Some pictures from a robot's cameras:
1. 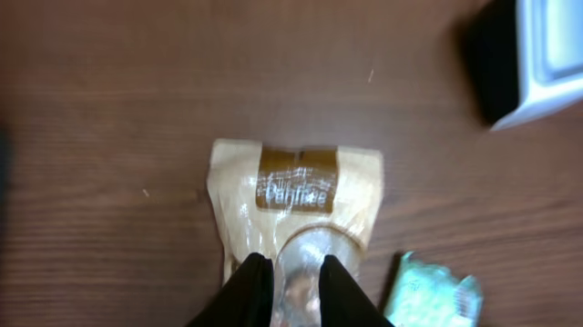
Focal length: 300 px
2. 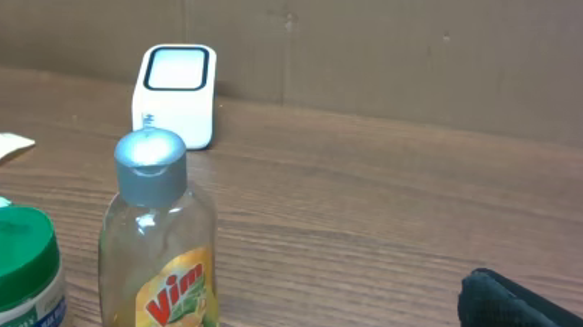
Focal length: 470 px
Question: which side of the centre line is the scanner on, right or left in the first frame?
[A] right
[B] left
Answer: [A] right

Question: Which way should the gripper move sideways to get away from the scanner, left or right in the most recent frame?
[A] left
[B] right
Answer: [B] right

